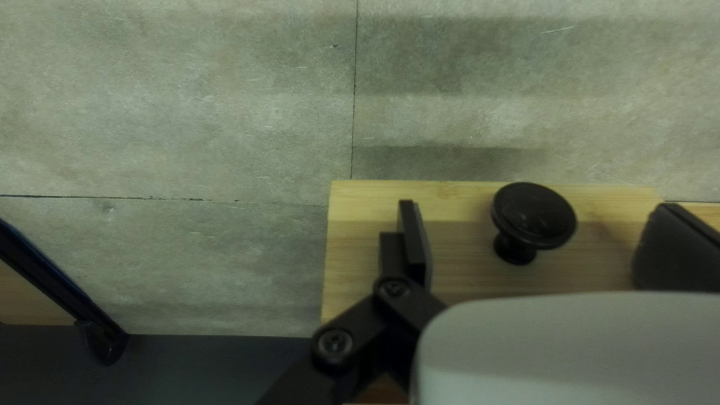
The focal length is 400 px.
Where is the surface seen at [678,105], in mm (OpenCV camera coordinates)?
(206, -63, 260)

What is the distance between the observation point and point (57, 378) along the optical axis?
0.554m

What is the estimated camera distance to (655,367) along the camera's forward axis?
0.220 ft

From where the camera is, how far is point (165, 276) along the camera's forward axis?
0.443m

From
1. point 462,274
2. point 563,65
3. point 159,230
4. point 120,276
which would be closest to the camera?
point 462,274

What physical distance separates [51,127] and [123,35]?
10.4cm

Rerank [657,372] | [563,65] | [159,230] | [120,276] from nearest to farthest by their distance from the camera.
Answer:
[657,372] → [563,65] → [159,230] → [120,276]

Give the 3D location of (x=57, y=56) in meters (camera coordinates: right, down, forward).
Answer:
(-0.177, -0.086, 0.236)

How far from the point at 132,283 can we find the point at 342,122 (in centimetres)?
33.9

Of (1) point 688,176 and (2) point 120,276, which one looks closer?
(1) point 688,176

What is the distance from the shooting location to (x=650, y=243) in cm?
14.4

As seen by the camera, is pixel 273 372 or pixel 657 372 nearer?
pixel 657 372

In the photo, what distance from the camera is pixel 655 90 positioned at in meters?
0.252

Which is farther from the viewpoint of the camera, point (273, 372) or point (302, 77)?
point (273, 372)

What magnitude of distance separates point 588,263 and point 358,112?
162 millimetres

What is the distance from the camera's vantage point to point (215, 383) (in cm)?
55.9

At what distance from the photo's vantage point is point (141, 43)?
0.229m

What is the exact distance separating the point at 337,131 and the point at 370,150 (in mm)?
30

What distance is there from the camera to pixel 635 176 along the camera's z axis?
0.313 m

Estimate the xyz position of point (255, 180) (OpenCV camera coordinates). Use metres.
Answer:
(-0.083, -0.017, 0.319)

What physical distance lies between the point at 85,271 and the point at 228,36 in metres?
0.348

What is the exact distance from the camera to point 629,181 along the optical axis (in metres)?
0.317

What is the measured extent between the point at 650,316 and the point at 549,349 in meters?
0.023
